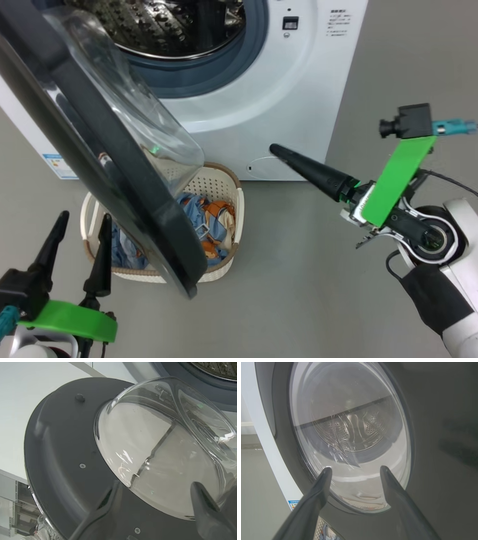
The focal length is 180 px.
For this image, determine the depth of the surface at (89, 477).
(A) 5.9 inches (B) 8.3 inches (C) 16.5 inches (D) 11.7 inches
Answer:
(B)
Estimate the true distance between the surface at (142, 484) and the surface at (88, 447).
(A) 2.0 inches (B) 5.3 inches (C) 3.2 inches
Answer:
(C)
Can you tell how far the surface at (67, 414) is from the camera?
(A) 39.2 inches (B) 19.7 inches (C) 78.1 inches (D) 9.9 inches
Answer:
(D)
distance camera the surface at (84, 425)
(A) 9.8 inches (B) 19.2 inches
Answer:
(A)
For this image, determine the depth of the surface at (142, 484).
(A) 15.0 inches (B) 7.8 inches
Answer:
(B)
